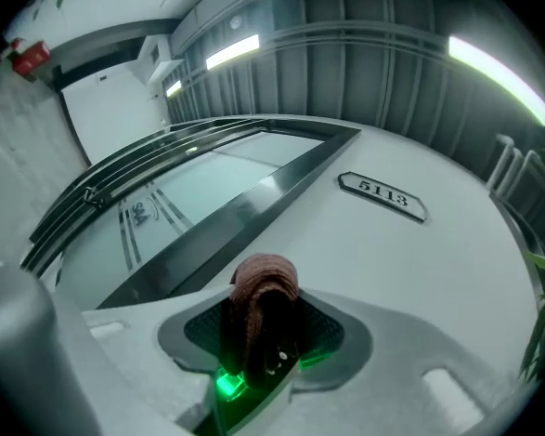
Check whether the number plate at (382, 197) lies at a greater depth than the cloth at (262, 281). Yep
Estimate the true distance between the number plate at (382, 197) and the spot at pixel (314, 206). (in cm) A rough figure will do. 20 centimeters
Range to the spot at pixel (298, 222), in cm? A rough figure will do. 27 centimeters
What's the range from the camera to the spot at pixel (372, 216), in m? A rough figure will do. 0.28 meters
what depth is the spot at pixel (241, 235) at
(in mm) 218 millimeters
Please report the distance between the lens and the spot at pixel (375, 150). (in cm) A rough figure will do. 61 centimeters
